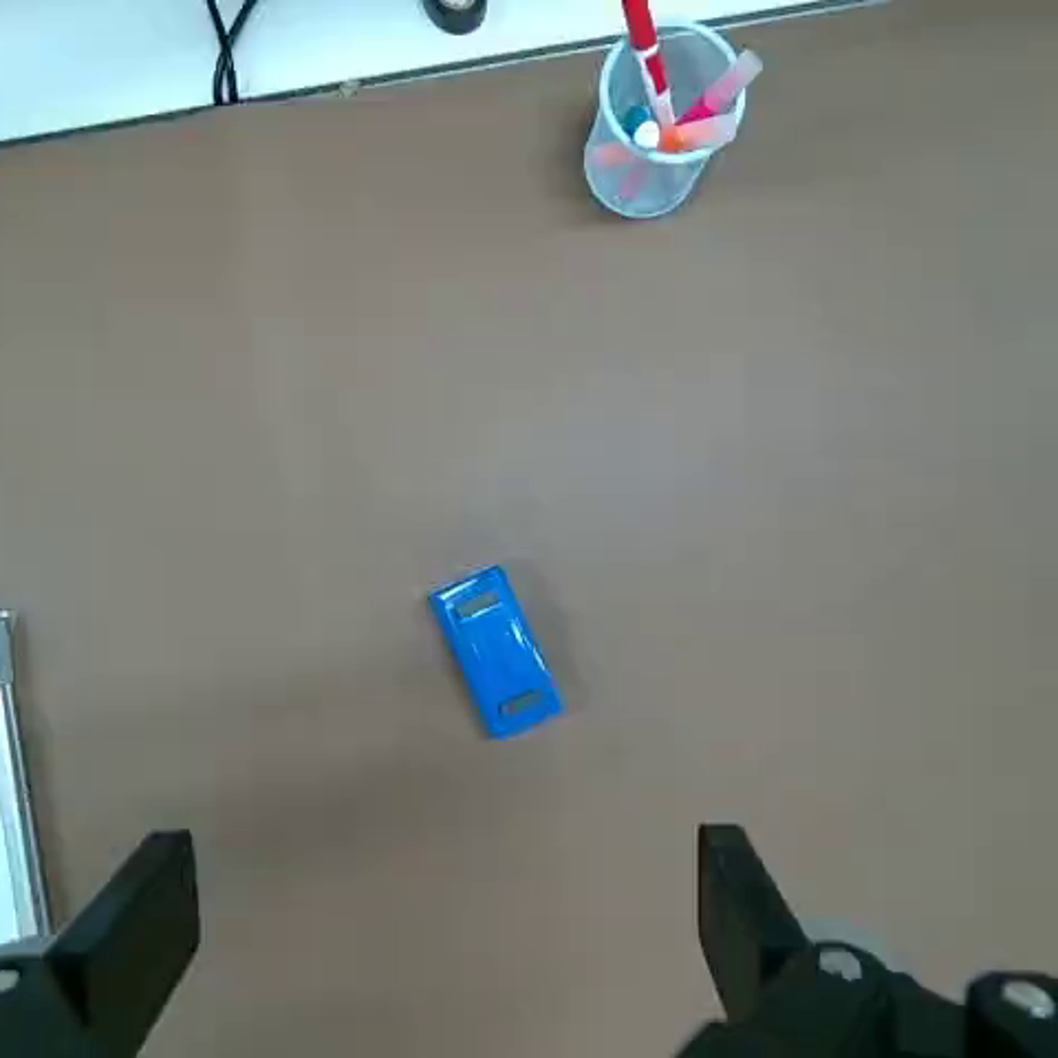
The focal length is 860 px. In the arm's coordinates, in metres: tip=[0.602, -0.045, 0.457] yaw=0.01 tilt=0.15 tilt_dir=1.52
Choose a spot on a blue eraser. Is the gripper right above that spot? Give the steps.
Blue eraser: pixel (481, 618)
Spot straight below the gripper: (485, 638)
Error right in the picture ≈ -0.003 m
Error up in the picture ≈ 0.013 m
Picture right, in the arm's axes = (cos(yaw), sin(yaw)) = (cos(0.01), sin(0.01)) = (1.000, 0.010)
Picture up, in the arm's axes = (-sin(yaw), cos(yaw)) = (-0.010, 1.000)
Move = error right × picture right + error up × picture up = -0.003 × (1.000, 0.010) + 0.013 × (-0.010, 1.000) = (-0.003, 0.013) m
Goal = tip + move = (0.602, -0.045) + (-0.003, 0.013) = (0.599, -0.032) m
Length of the move = √((-0.003)² + 0.013²) = 0.013 m
Lined up (within 0.02 m)? 0.013 < 0.02, so yes
